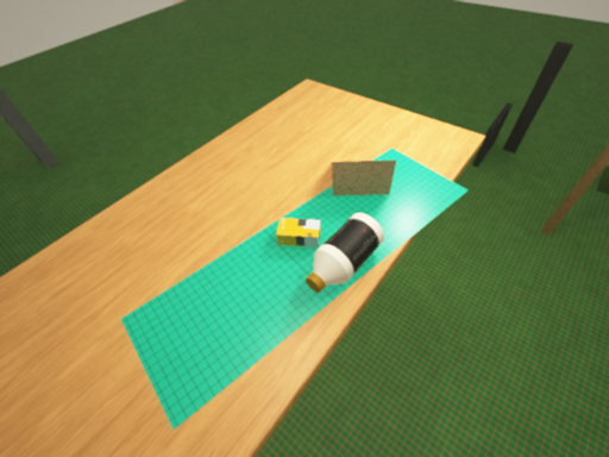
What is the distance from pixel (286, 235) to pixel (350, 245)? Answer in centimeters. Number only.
13
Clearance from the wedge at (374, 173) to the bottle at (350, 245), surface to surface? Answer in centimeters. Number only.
10
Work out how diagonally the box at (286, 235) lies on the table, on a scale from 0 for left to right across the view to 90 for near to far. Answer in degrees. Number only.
7
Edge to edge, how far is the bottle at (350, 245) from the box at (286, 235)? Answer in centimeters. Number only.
2
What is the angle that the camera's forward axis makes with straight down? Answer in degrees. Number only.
40
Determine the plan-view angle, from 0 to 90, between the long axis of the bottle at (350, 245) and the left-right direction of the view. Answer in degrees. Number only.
48
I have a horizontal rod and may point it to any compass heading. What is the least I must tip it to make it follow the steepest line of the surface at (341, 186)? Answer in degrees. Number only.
90
